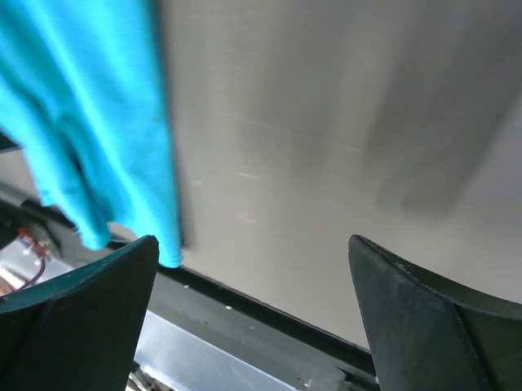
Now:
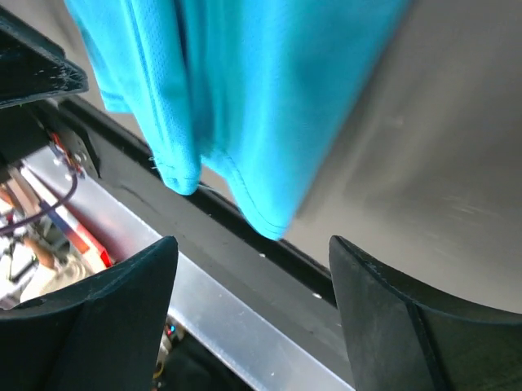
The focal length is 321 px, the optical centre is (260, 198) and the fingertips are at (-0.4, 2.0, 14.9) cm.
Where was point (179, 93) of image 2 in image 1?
[77, 190]
